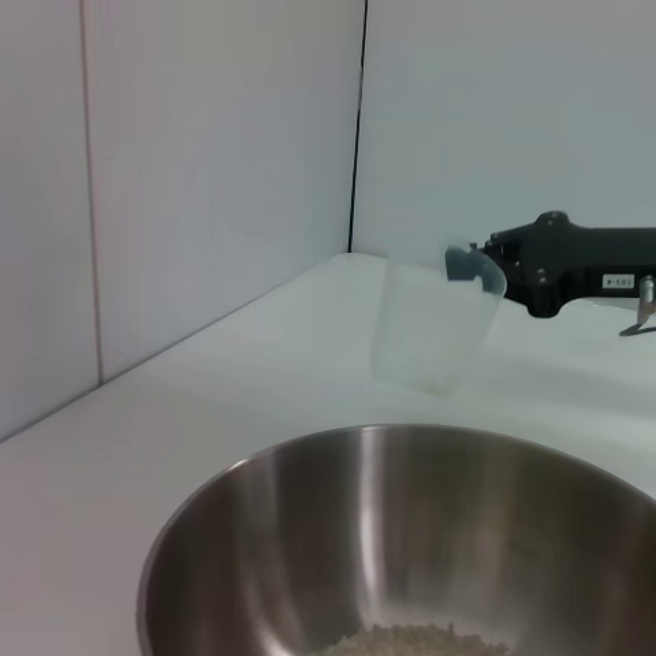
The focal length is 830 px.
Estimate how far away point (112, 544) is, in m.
0.443
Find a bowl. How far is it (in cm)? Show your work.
Location: (338, 533)
Endpoints: (450, 428), (450, 625)
Span in the image = 625 − 428 = 197 px
Physical span ≈ 9.3 cm
Distance from the camera = focal length × physical span ÷ span in the image = 830 × 9.3 ÷ 197 = 39.2 cm
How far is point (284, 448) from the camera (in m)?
0.368
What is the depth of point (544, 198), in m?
0.858
